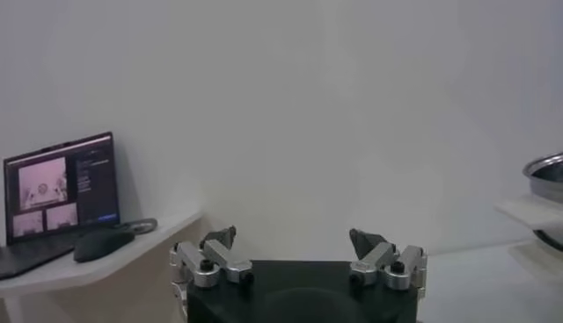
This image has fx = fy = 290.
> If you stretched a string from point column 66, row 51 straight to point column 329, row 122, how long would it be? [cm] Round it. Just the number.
77
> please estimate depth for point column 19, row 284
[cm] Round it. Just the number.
44
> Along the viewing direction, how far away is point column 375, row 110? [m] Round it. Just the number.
0.66
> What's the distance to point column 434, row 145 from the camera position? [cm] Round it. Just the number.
64
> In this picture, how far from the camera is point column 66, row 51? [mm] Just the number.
815
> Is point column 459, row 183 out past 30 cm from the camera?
yep
